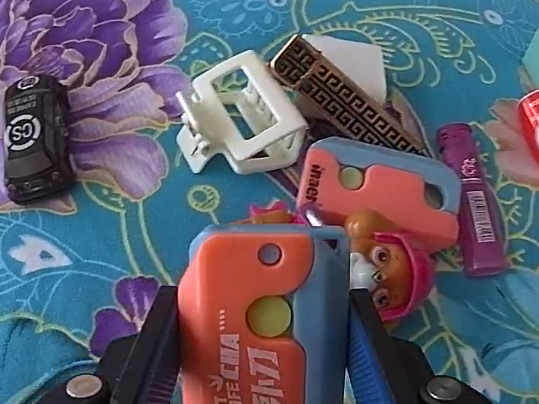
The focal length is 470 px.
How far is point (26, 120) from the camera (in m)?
0.188
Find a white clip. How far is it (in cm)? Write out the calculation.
Position in the image: (273, 119)
Edges: (182, 152), (288, 96)
Size in pixels = sqrt((288 - 182)^2 + (152 - 96)^2) = 120 px
True size ≈ 5.4 cm
Depth = focal length * true size / size in pixels = 470 * 5.4 / 120 = 21.1 cm
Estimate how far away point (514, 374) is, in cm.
16.0
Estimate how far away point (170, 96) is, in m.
0.231
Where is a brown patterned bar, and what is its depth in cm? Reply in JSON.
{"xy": [298, 64], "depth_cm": 19.7}
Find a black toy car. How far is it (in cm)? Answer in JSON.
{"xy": [37, 153], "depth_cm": 18.2}
